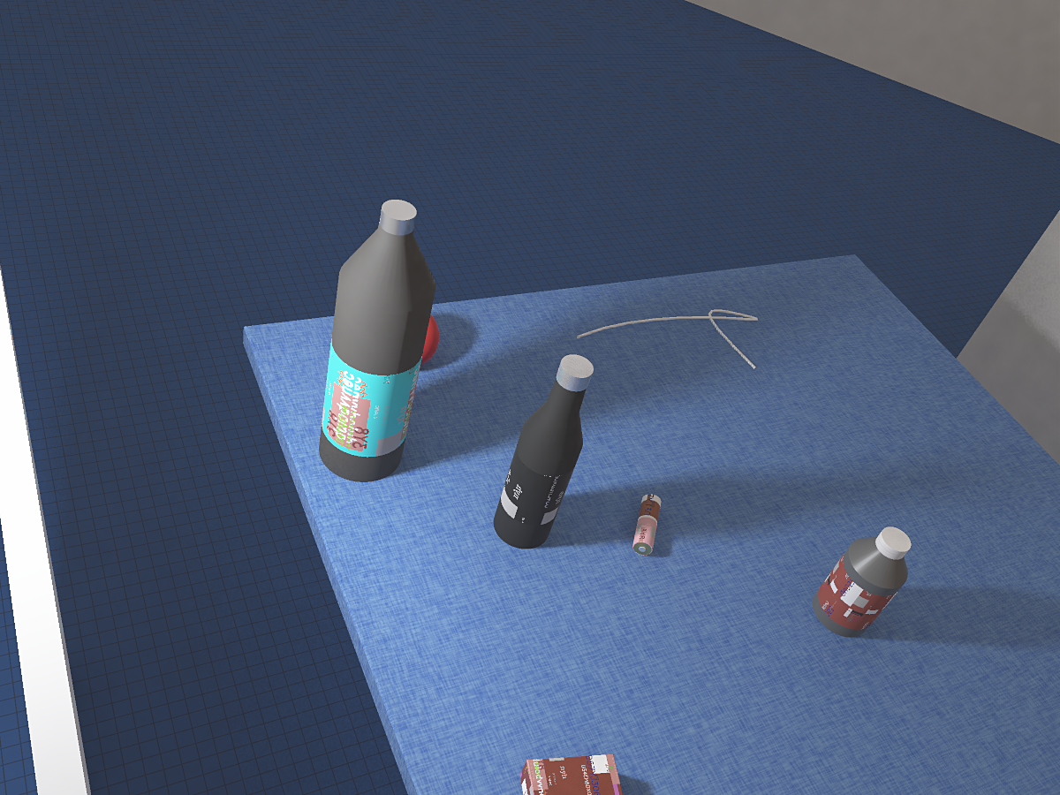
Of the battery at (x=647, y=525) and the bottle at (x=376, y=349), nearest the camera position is the bottle.
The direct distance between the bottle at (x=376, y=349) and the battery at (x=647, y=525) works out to thirty-five centimetres.
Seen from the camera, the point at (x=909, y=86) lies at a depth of three hundred eighty-one centimetres.
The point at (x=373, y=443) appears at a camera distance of one hundred one centimetres.
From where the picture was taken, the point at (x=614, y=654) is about ninety-seven centimetres away.
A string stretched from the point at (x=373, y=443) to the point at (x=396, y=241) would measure twenty-three centimetres.
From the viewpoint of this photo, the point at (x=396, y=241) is eighty-seven centimetres away.
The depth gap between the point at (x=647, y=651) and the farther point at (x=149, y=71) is one hundred seventy-three centimetres.
